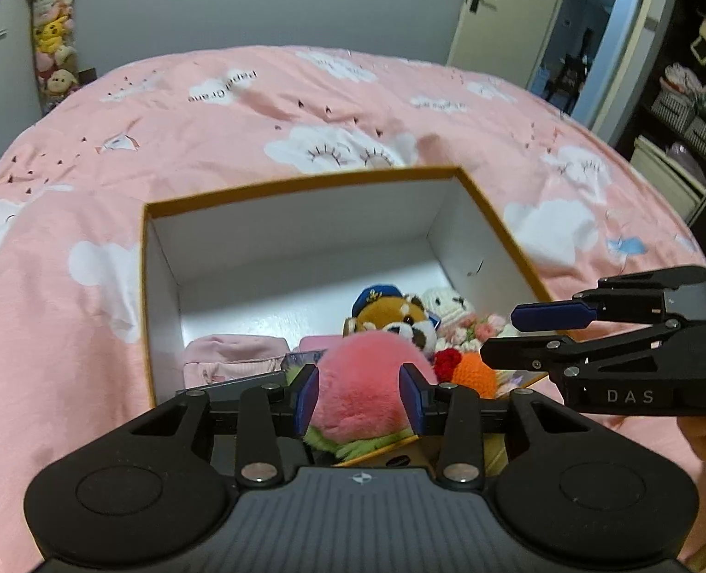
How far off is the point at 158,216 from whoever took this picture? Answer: 24.3 centimeters
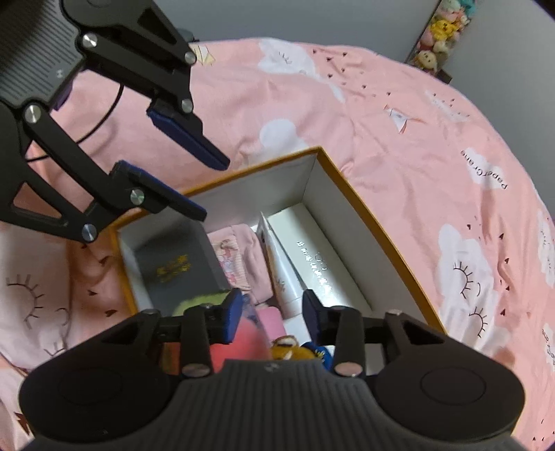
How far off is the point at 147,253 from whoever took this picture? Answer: 23.2 centimeters
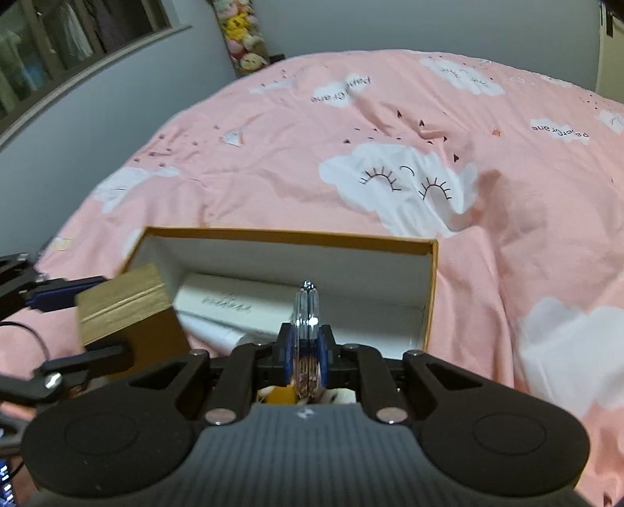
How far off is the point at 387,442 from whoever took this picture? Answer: 4.5 centimeters
